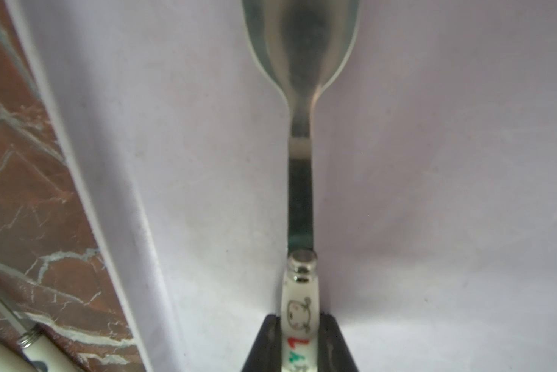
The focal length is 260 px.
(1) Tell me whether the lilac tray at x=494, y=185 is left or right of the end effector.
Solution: right
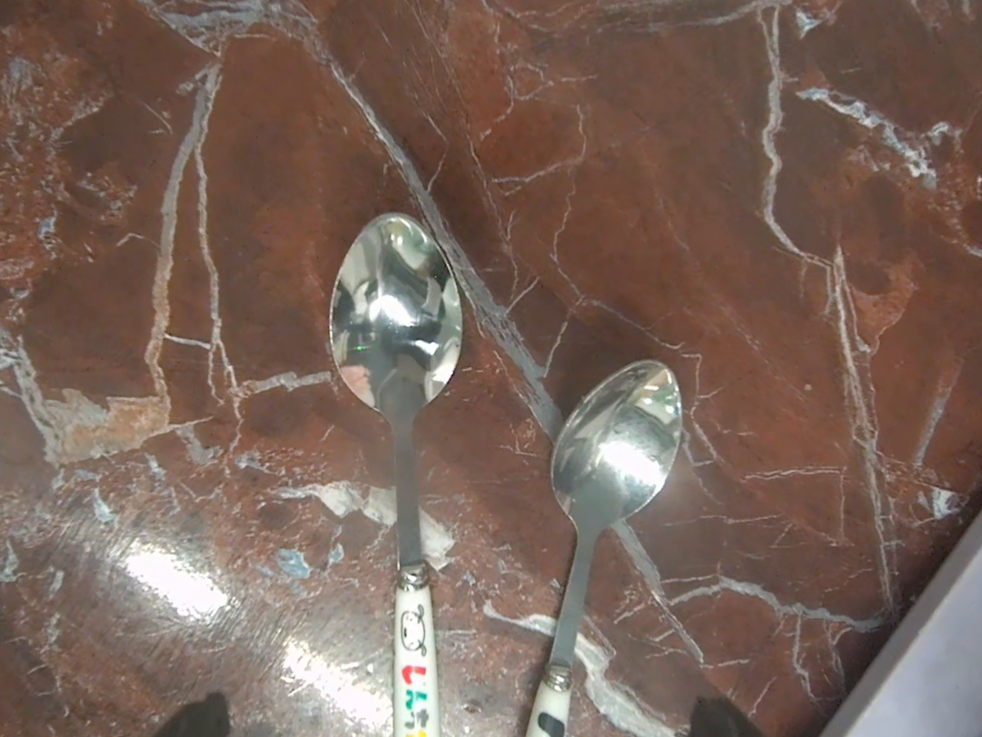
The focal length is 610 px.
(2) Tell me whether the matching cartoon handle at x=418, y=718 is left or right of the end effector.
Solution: left
